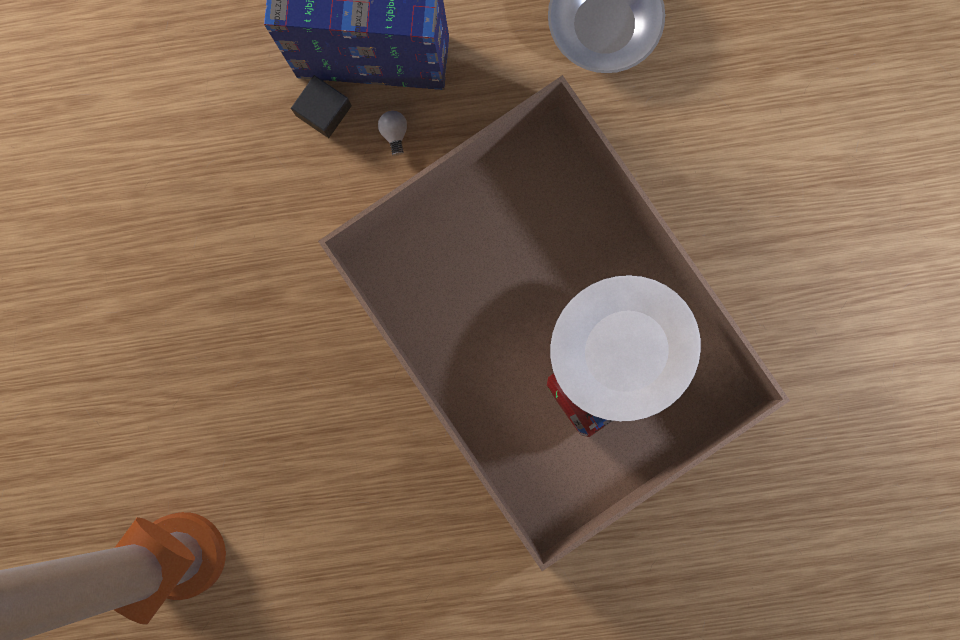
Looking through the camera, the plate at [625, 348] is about 1.6 metres away.
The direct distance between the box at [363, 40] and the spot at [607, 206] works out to 0.3 metres.
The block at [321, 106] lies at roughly 1.6 metres from the camera.
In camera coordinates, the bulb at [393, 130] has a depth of 1.6 metres.
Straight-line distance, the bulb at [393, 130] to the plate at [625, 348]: 0.3 metres.
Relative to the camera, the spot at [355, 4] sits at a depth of 1.4 metres.
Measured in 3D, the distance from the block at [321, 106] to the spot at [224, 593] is 0.5 metres.
